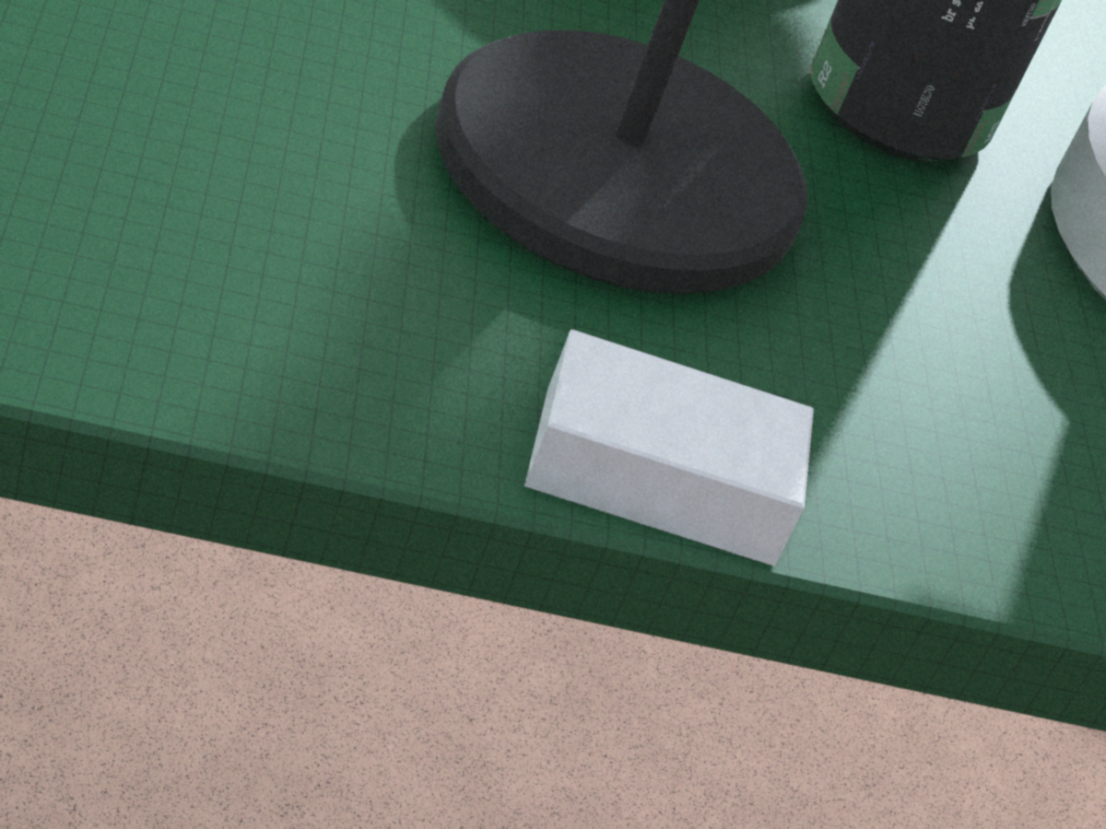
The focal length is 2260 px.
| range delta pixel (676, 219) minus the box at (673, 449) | 8.3cm |
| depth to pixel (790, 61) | 72.6cm |
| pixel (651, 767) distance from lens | 176.2cm |
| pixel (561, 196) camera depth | 61.1cm |
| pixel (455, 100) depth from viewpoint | 63.1cm |
